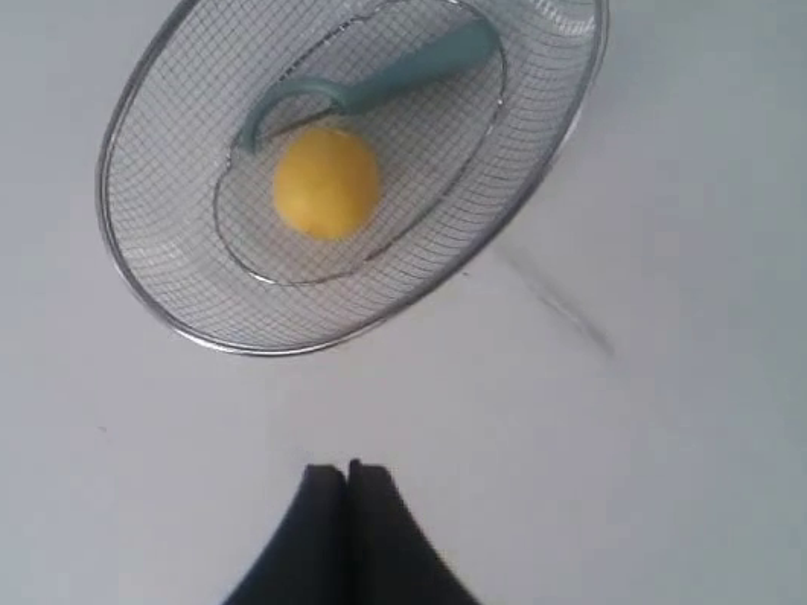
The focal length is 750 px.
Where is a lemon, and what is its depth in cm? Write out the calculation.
Pixel: (326, 177)
Endpoints: (303, 232), (352, 134)
Size in pixels = sqrt((352 - 303)**2 + (232 - 134)**2) = 110 px
Physical size ~ 5.9 cm
Distance from the camera = focal length * physical size / size in pixels = 750 * 5.9 / 110 = 40.2 cm
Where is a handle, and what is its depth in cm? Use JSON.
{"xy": [457, 52], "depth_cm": 43.8}
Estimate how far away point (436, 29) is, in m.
0.446
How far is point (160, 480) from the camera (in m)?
0.440
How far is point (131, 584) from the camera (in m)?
0.431
